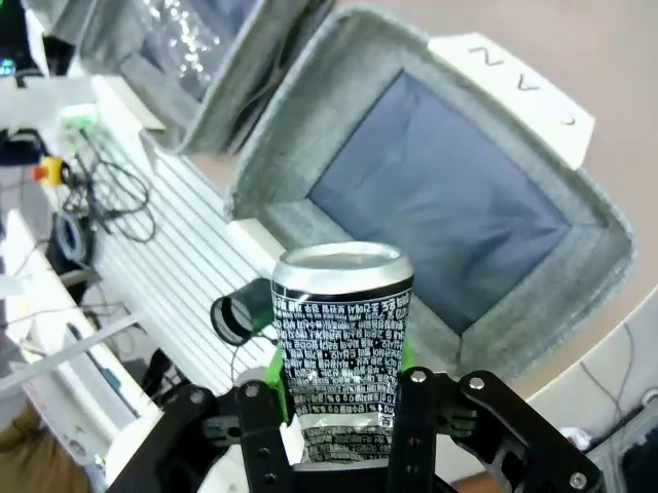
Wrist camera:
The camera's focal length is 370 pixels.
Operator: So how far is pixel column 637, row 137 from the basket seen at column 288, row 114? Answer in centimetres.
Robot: 32.3 cm
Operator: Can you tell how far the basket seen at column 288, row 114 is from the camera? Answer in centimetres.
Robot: 30.0 cm
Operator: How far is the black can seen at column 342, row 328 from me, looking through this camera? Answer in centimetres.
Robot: 11.3 cm
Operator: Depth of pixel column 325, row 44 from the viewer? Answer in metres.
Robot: 0.253 m
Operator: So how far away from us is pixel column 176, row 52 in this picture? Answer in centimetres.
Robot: 39.4 cm
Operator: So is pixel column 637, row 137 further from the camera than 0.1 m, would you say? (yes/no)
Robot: Yes
